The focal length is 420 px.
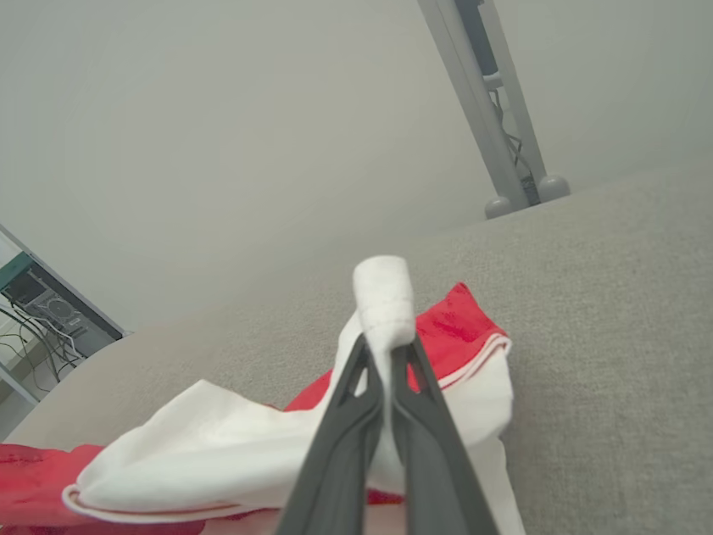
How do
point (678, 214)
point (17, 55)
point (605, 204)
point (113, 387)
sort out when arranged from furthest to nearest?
1. point (17, 55)
2. point (113, 387)
3. point (605, 204)
4. point (678, 214)

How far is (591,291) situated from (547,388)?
0.063m

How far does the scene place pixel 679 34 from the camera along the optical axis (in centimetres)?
42.8

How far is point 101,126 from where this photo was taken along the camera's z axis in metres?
0.718

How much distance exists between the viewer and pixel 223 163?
2.283ft

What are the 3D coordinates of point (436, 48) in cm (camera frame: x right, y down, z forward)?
(9.5, -25.9, 51.4)

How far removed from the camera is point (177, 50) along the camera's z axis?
1.997ft

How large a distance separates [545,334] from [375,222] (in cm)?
49.7

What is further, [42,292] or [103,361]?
[42,292]

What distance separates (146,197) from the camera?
78.4 centimetres

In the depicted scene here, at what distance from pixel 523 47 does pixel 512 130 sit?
9.6 centimetres

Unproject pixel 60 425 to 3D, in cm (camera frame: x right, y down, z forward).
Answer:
(-33.1, 17.6, 46.5)

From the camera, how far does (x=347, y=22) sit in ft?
1.723

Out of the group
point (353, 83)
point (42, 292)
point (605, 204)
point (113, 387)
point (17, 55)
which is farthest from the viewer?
point (42, 292)

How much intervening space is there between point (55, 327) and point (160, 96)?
1.175m

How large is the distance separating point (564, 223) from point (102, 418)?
1.444 feet

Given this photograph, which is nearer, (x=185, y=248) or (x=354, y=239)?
(x=354, y=239)

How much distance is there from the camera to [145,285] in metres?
0.939

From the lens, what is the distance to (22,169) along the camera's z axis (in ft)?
2.697

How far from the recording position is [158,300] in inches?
37.73

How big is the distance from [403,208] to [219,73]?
12.50 inches

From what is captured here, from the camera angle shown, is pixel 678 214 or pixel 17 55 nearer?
pixel 678 214

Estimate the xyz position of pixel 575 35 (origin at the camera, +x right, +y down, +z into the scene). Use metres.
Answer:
(0.240, -0.255, 0.463)
